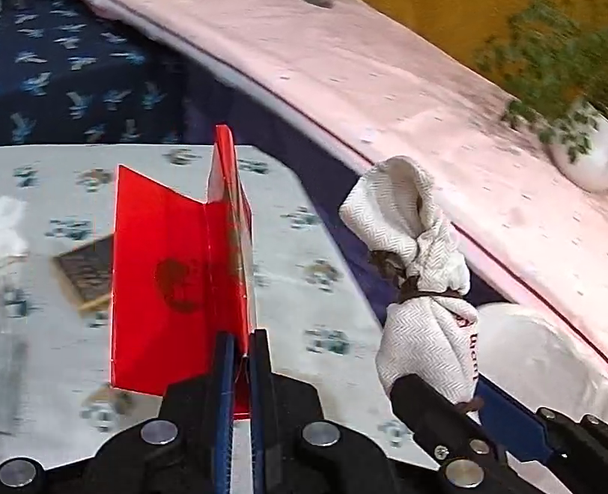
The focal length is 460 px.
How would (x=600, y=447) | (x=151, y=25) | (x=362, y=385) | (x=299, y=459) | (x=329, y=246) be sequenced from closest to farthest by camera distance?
(x=299, y=459) → (x=600, y=447) → (x=362, y=385) → (x=329, y=246) → (x=151, y=25)

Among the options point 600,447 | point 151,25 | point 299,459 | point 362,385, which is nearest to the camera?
point 299,459

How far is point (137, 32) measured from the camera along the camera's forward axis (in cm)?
75.9

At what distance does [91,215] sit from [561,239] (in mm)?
566

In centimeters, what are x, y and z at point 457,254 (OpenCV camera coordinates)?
(6.3, 0.3, 18.2)

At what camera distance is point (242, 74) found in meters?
0.59

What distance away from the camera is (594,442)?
0.462ft

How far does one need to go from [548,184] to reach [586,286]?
9.76 inches

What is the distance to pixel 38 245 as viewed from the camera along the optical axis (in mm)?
324

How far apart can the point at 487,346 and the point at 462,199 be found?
0.17 m

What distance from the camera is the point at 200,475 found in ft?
0.24

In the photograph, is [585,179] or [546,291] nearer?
[546,291]

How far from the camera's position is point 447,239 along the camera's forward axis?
0.18 m

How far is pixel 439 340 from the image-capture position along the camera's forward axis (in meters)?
0.17

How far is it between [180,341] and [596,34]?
818 millimetres

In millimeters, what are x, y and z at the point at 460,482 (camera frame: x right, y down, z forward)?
(28, 40, 68)

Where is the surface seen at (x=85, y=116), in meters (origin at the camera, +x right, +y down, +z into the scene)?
(-0.351, -0.212, 0.667)

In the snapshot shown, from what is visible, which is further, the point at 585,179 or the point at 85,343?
the point at 585,179

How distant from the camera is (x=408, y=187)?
0.18 meters

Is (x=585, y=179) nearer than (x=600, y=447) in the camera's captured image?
No

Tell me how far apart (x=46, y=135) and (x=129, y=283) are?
1.985 ft

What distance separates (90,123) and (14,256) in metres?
0.46

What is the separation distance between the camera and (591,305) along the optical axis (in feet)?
1.51
